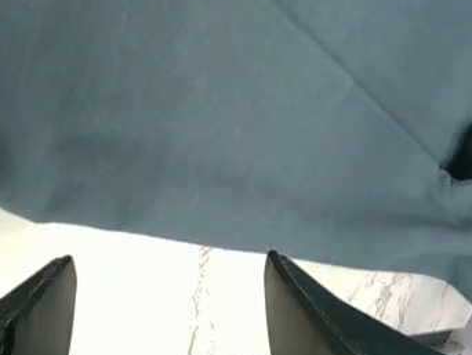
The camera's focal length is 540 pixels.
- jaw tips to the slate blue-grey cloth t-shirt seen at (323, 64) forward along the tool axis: 5.4 in.
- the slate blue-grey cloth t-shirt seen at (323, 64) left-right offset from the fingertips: Right: 2.9 in.
